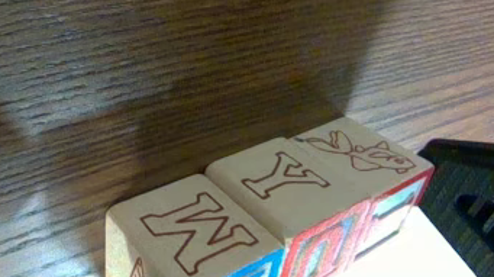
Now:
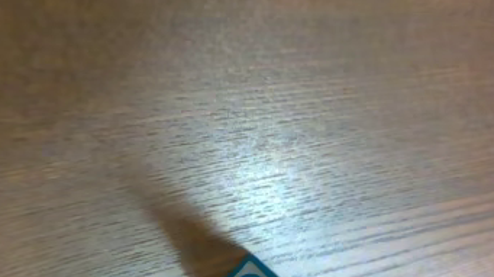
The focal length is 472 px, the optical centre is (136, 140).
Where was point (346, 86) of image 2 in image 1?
out of view
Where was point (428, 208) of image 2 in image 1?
[418, 84]
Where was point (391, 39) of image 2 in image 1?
out of view
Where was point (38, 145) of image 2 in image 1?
out of view
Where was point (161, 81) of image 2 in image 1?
out of view
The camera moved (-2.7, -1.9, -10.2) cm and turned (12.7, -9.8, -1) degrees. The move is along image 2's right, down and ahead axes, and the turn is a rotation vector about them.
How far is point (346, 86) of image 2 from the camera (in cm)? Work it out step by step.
Same point in image 1: out of view, so can't triangulate
Depth ≈ 20.0 cm
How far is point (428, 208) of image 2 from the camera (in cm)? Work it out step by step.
Same point in image 1: (418, 84)
Lens distortion: small
Without the rotation = (418, 84) rotated by (-12.7, 9.8, 1) degrees = (541, 195)
Parallax in x = 541 - 428 = 113 px
Pixels from centre = 541 - 136 = 405 px
Depth = (focal length · move right - pixels from centre · move ahead) / parallax = (472 · (-2.7) - 405 · (-10.2)) / 113 = (-1274.4 - (-4131)) / 113 = 2856.6 / 113 = 25.3 cm
